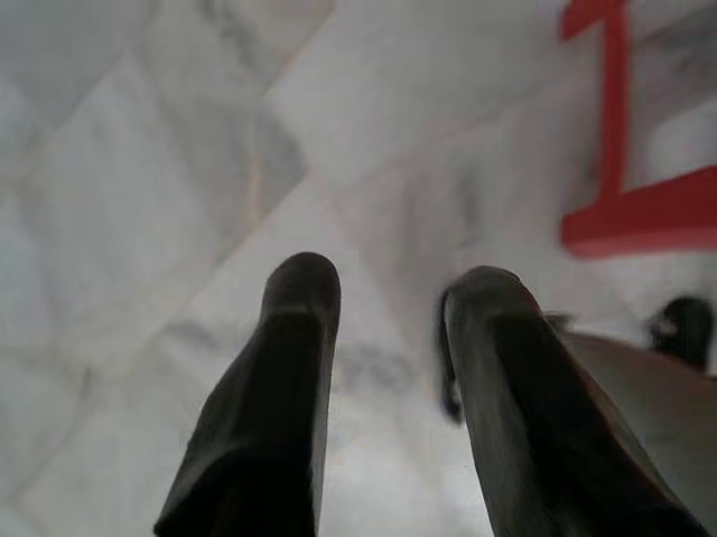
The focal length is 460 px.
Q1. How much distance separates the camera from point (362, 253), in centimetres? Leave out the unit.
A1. 66.0

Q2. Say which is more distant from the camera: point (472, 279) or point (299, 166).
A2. point (299, 166)

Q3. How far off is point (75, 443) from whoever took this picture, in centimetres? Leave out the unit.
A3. 77.3

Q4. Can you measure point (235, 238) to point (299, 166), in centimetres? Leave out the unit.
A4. 14.5

